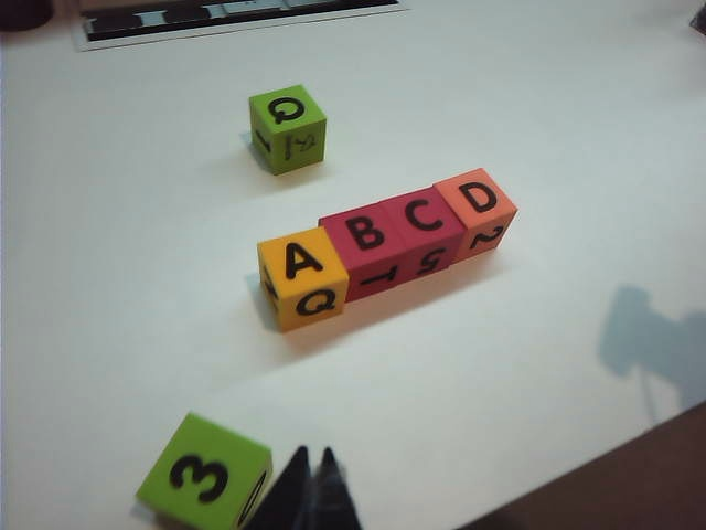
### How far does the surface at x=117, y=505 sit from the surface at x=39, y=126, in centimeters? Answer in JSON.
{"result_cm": 34.9}

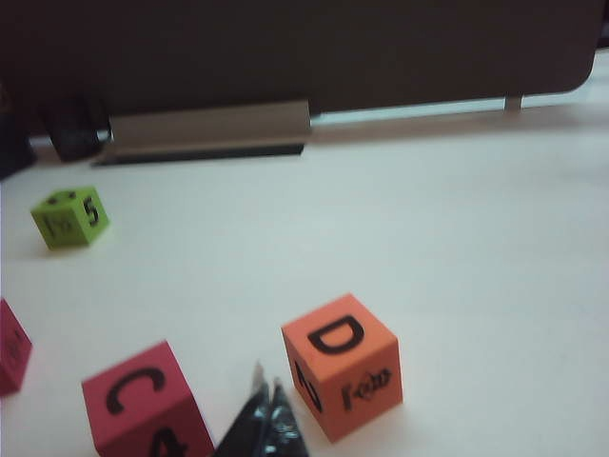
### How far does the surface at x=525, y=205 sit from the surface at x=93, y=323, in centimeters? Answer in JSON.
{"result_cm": 42.7}

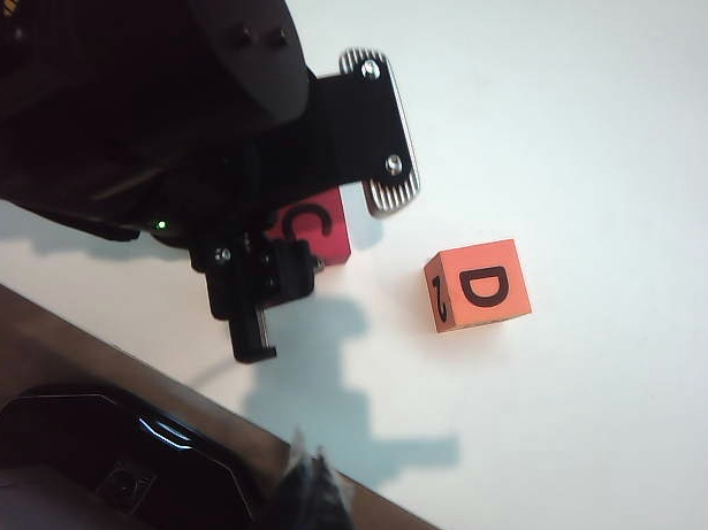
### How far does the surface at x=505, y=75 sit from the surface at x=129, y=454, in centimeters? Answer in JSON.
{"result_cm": 86.2}

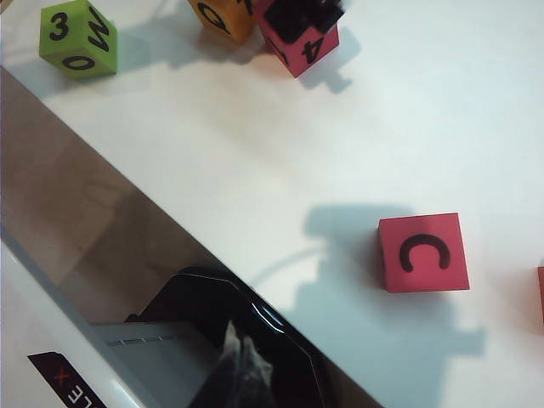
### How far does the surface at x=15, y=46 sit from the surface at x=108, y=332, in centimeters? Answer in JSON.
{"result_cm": 43.1}

